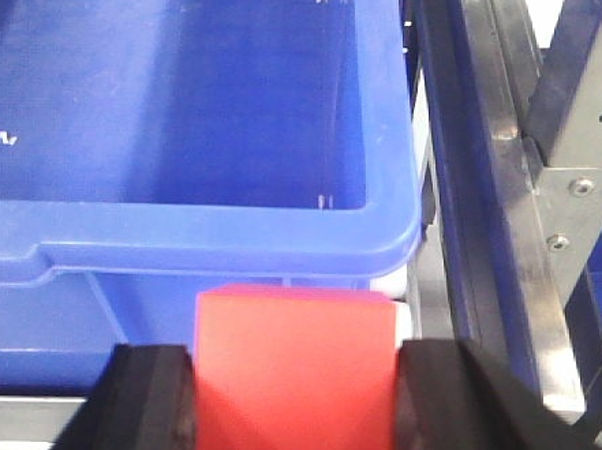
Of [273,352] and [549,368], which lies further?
[549,368]

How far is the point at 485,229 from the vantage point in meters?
0.43

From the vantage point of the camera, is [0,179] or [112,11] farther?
[112,11]

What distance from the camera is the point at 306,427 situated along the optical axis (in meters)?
0.11

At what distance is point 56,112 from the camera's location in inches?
18.23

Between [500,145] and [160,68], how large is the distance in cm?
24.3

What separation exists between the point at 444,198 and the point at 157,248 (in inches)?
11.49

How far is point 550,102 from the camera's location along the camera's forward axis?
0.39 metres

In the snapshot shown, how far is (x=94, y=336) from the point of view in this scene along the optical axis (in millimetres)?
281

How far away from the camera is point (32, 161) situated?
439mm

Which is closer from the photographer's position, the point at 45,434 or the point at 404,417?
the point at 404,417

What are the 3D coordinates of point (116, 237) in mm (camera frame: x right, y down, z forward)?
(-56, 4, 204)

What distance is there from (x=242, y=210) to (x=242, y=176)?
0.746 feet

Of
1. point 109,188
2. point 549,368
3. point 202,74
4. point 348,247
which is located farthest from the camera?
point 202,74

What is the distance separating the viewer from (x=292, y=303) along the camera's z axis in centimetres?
10.6

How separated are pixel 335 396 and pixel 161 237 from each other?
4.39 inches

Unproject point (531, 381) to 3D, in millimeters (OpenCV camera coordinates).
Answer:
(115, 78, 345)

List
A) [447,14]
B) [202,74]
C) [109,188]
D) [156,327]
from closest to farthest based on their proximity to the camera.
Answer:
[156,327], [109,188], [202,74], [447,14]

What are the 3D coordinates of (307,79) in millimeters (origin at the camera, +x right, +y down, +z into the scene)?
(5, -104, 484)

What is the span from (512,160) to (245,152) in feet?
0.55

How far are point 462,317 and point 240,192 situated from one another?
0.15 meters

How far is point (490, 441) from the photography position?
0.09 metres

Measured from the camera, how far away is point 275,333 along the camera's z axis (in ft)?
0.35
